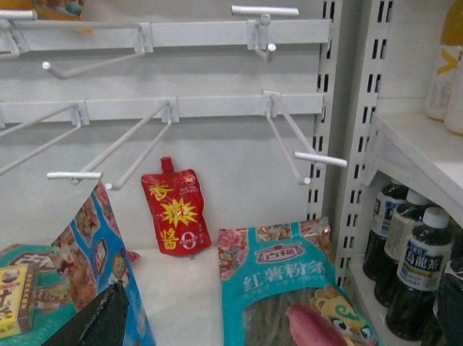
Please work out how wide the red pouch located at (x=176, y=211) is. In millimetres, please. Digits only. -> 92
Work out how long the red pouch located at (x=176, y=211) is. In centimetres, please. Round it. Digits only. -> 18
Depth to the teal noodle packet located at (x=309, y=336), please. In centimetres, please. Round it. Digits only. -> 45
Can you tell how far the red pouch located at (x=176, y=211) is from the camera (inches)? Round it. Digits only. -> 25
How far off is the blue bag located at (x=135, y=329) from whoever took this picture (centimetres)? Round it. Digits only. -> 44
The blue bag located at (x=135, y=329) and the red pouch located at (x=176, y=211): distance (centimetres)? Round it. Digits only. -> 25
